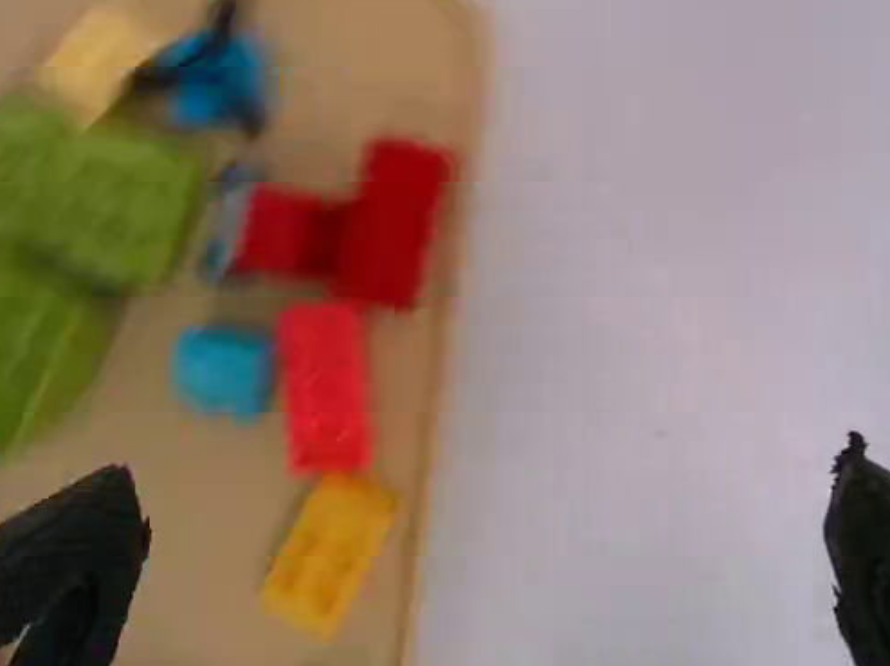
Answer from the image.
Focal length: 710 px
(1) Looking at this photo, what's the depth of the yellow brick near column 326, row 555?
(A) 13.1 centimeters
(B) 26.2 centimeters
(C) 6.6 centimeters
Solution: B
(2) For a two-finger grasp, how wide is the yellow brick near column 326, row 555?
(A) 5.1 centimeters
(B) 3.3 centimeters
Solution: B
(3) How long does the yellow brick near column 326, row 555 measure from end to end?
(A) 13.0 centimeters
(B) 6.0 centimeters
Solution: B
